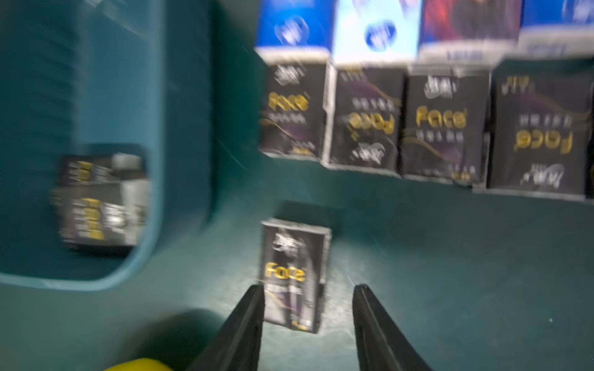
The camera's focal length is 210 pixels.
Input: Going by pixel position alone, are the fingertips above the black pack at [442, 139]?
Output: no
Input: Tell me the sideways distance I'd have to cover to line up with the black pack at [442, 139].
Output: 8.4 cm to the right
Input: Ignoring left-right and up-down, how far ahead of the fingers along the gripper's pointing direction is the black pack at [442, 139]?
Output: 6.0 cm
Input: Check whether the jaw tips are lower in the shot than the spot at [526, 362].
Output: no
